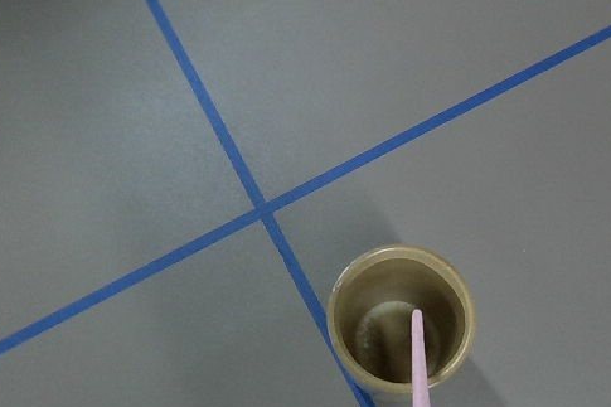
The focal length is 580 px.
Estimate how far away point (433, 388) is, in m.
0.43
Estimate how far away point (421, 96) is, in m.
0.49
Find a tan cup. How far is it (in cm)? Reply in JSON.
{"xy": [386, 303], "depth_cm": 43.0}
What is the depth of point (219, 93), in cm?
49.4
